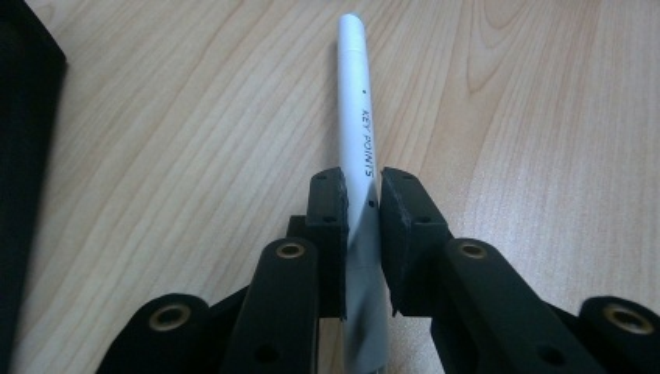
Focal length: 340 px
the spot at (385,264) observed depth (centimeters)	9.4
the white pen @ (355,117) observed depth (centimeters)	12.0
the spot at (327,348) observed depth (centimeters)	9.0
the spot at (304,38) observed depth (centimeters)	16.7
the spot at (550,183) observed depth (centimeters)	13.2
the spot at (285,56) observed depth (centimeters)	16.2
